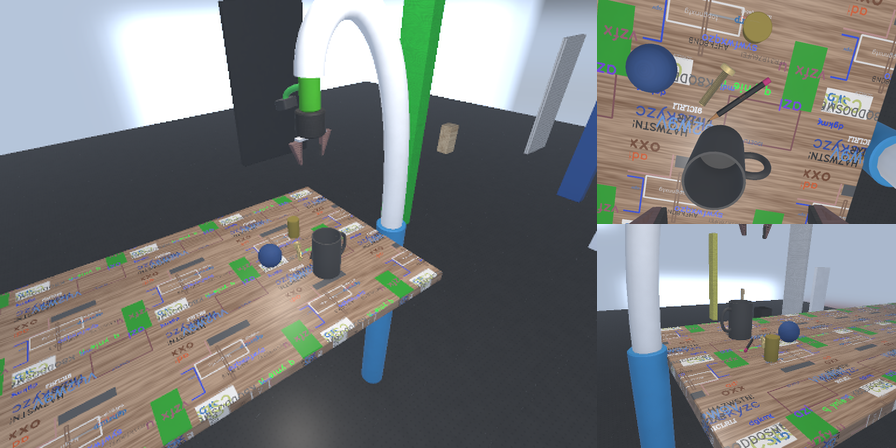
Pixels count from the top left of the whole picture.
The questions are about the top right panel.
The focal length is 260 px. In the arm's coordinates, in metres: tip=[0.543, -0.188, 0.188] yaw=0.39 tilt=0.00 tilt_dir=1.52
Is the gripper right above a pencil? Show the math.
Pencil: at (741, 98)
Spot straight below the gripper: (738, 102)
Error right in the picture: about 0.005 m
Error up in the picture: about 0.006 m
Picture right, in the arm's axes = (cos(yaw), sin(yaw)) = (cos(0.39), sin(0.39)) = (0.925, 0.380)
Picture up, in the arm's axes = (-sin(yaw), cos(yaw)) = (-0.380, 0.925)
Move = error right * picture right + error up * picture up = 0.005 * (0.925, 0.380) + 0.006 * (-0.380, 0.925) = (0.002, 0.007) m
Goal = tip + move = (0.543, -0.188) + (0.002, 0.007) = (0.545, -0.181) m
Distance to move = sqrt(0.002^2 + 0.007^2) = 0.007 m
Lined up (within 0.02 m)? 0.007 < 0.02, so yes
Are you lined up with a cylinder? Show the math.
Cylinder: at (756, 27)
Spot straight below the gripper: (738, 102)
Error right in the picture: about 0.023 m
Error up in the picture: about 0.104 m
Picture right, in the arm's axes = (cos(yaw), sin(yaw)) = (cos(0.39), sin(0.39)) = (0.925, 0.380)
Picture up, in the arm's axes = (-sin(yaw), cos(yaw)) = (-0.380, 0.925)
Move = error right * picture right + error up * picture up = 0.023 * (0.925, 0.380) + 0.104 * (-0.380, 0.925) = (-0.018, 0.105) m
Goal = tip + move = (0.543, -0.188) + (-0.018, 0.105) = (0.525, -0.083) m
Distance to move = sqrt((-0.018)^2 + 0.105^2) = 0.107 m
Lined up (within 0.02 m)? 0.107 >= 0.02, so no
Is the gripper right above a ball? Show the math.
Ball: at (651, 68)
Spot straight below the gripper: (738, 102)
Error right in the picture: about -0.109 m
Error up in the picture: about 0.053 m
Picture right, in the arm's axes = (cos(yaw), sin(yaw)) = (cos(0.39), sin(0.39)) = (0.925, 0.380)
Picture up, in the arm's axes = (-sin(yaw), cos(yaw)) = (-0.380, 0.925)
Move = error right * picture right + error up * picture up = -0.109 * (0.925, 0.380) + 0.053 * (-0.380, 0.925) = (-0.121, 0.008) m
Goal = tip + move = (0.543, -0.188) + (-0.121, 0.008) = (0.422, -0.180) m
Distance to move = sqrt((-0.121)^2 + 0.008^2) = 0.121 m
Lined up (within 0.02 m)? 0.121 >= 0.02, so no
